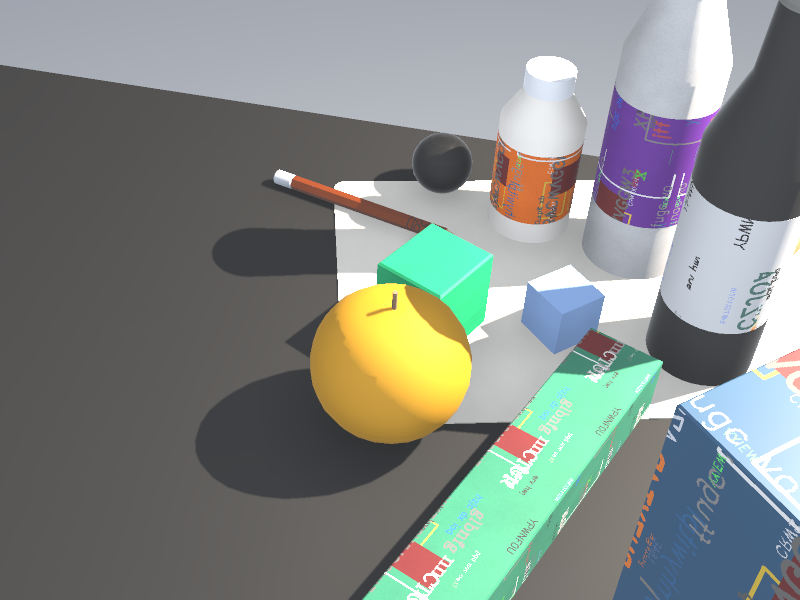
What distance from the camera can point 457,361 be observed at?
0.514 meters

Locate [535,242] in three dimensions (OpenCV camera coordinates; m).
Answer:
(0.086, -0.036, 0.676)

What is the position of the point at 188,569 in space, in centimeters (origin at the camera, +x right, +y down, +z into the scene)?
(-9.7, 12.3, 48.7)

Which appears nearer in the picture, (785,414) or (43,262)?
(785,414)

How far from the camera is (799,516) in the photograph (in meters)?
0.321

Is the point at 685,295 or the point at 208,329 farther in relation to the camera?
the point at 208,329

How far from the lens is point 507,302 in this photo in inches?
24.92

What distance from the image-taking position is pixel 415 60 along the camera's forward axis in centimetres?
250.2

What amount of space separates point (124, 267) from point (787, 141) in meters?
0.379

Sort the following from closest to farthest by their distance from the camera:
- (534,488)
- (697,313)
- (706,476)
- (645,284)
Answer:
(706,476) < (534,488) < (697,313) < (645,284)

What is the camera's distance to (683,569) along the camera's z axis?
1.249 ft

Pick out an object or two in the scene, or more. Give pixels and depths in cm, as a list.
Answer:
- bottle (538,154): 63.1 cm
- ball (442,163): 68.2 cm

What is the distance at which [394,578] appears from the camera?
1.465 ft

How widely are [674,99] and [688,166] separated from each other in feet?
0.158

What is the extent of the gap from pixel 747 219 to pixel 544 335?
138 mm

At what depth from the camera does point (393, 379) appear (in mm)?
498

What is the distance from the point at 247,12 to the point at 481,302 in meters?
2.198

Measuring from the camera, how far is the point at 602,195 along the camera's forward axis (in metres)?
0.634
